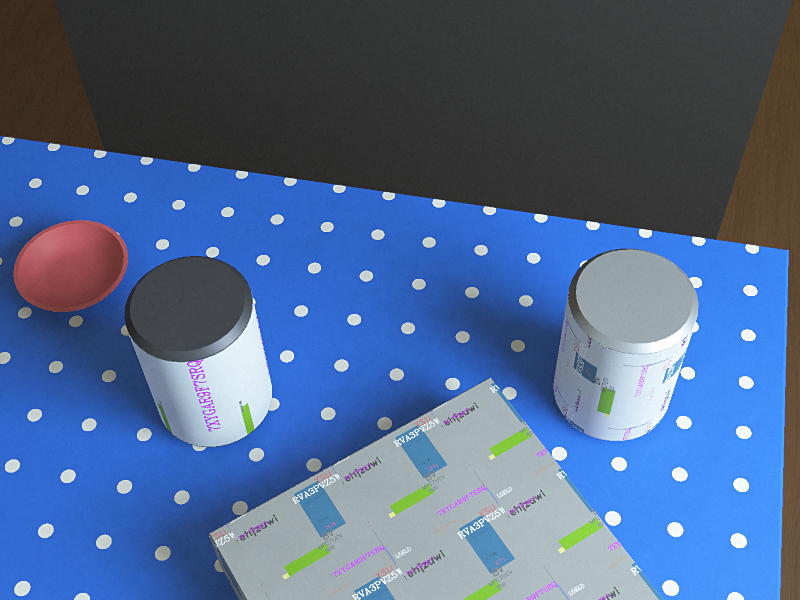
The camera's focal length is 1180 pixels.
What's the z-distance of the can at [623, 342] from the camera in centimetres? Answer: 65 centimeters.
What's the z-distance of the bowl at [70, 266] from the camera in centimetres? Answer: 83 centimeters.
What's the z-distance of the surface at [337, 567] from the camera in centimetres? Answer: 65 centimeters.
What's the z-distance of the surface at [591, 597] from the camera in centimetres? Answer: 63 centimeters.
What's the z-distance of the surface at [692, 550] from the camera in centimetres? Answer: 70 centimeters.
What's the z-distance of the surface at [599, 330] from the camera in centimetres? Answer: 66 centimeters.
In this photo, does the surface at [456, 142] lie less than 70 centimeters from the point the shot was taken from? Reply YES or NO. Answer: NO.
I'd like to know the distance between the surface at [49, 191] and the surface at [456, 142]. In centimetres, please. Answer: 54 centimeters.
